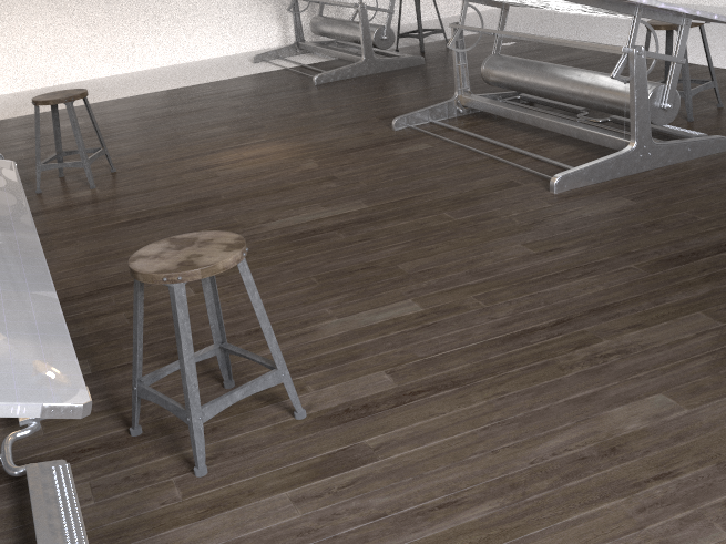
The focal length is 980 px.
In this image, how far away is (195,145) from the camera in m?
6.14

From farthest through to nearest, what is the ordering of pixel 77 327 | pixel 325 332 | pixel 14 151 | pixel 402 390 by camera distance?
pixel 14 151
pixel 77 327
pixel 325 332
pixel 402 390

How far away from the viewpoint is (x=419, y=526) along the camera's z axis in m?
2.26

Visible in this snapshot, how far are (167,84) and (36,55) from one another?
1.62m

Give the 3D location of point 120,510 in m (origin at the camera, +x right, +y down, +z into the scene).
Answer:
(-0.59, 0.58, 2.46)

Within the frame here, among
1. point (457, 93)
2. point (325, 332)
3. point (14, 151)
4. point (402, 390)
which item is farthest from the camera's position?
point (14, 151)

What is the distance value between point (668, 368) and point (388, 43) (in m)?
5.61

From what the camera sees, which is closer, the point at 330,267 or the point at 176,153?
the point at 330,267

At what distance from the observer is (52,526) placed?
228cm

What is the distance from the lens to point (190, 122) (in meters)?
6.87

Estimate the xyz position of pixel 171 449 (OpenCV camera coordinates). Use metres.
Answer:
(-0.52, 0.47, 2.70)

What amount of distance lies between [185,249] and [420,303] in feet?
3.46

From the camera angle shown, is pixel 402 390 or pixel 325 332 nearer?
pixel 402 390

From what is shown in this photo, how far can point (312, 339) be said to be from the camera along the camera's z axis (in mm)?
3238

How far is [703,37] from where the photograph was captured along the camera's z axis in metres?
5.33

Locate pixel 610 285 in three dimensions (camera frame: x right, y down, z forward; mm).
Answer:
(837, 42, 3368)

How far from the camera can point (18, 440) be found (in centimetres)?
284

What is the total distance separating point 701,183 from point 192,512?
2806 millimetres

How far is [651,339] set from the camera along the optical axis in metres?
2.96

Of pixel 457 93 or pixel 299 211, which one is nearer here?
pixel 299 211

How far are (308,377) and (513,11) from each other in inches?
331

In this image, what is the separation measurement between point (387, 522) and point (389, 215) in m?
2.23

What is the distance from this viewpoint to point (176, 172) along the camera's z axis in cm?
555
